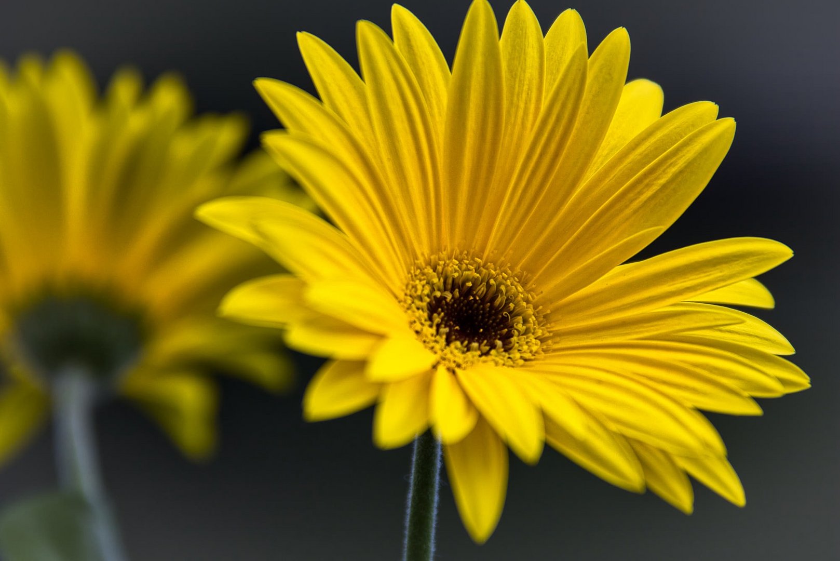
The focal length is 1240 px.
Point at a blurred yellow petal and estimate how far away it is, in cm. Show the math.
Location: (179, 408)
Opposite edges: (138, 373), (215, 441)
Size in pixels = √((215 − 138)² + (441 − 373)²) = 103 px
True size ≈ 2.0 cm
Depth = focal length × true size ÷ size in pixels = 1240 × 2.0 ÷ 103 = 24.1 cm
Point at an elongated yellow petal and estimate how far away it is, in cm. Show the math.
Location: (578, 145)
Opposite edges: (526, 268), (625, 29)
Size in pixels = √((625 − 526)² + (268 − 29)²) = 259 px
True size ≈ 3.7 cm
Depth = focal length × true size ÷ size in pixels = 1240 × 3.7 ÷ 259 = 17.7 cm
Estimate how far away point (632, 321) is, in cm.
17.7
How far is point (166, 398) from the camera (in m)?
0.24
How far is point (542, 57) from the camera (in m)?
0.17
